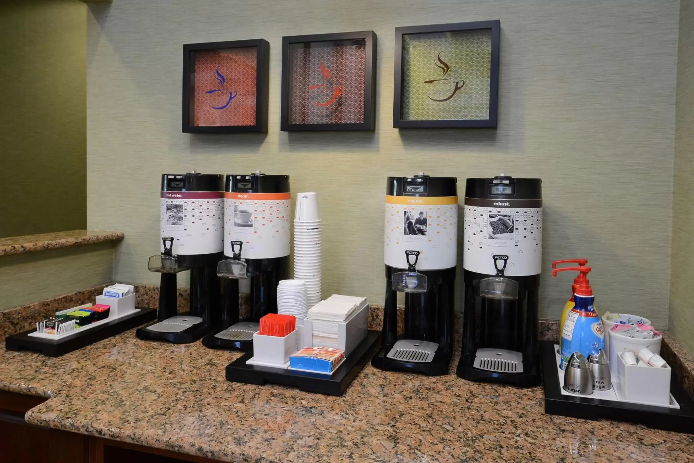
Measured along its longest side, the dispenser lid at pixel (504, 188) is about 0.21 m.
Measured across, the fetco coffee dispenser at pixel (501, 279) comes to 0.21 m.
A string stretched from the dispenser lid at pixel (504, 188) to the fetco coffee dispenser at pixel (501, 279) would measure 0.26 m.
From the lens, the white plastic bin at pixel (348, 330) is about 2.02 m away.
The 3D distance between the black serving tray at pixel (308, 377) and the white condiment caddy at pixel (631, 386) comes to 0.81 m.
The length of the fetco coffee dispenser at pixel (501, 279) is about 0.59 m.
